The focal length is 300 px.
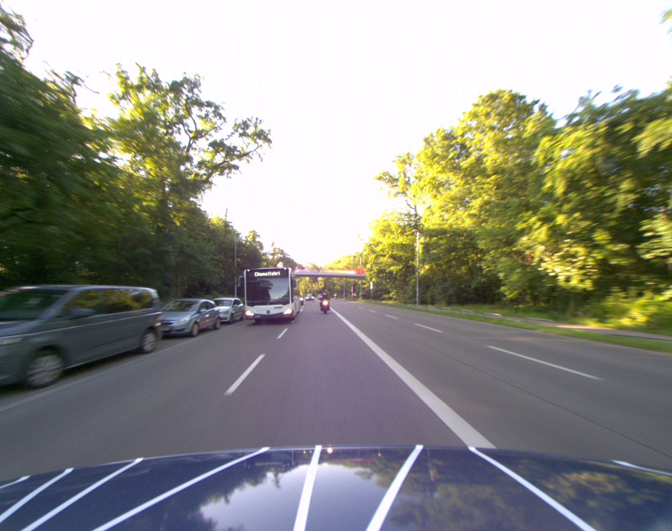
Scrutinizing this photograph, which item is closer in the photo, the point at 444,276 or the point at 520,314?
the point at 520,314

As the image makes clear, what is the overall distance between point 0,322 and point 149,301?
3.37m

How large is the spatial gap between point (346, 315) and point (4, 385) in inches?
701

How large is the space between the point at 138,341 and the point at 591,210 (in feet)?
68.0

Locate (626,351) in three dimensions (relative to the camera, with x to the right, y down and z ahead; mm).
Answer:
(7078, 2144, 7535)

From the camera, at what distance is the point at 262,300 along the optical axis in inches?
669

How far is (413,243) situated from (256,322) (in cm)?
3248

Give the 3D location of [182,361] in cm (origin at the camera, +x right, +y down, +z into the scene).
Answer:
(-408, 253, 747)

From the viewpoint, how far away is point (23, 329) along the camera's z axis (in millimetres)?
4827

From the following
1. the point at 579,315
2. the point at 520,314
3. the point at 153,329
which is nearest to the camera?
the point at 153,329

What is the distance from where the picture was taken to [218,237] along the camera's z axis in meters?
32.9

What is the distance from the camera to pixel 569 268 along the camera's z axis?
49.8 feet

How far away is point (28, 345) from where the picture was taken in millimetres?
4622

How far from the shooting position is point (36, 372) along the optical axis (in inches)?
183

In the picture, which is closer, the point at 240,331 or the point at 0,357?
the point at 0,357

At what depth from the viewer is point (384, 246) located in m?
46.8

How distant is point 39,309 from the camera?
6.41 metres

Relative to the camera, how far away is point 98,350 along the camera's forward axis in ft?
19.7

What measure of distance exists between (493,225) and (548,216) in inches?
164

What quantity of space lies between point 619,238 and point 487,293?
24.1 m

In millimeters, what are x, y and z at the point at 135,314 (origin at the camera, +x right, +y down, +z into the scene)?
(-5334, 1310, 7520)

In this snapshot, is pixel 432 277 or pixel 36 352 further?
pixel 432 277

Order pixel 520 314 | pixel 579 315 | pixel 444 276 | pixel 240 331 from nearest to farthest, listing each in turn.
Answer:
pixel 240 331 → pixel 579 315 → pixel 520 314 → pixel 444 276
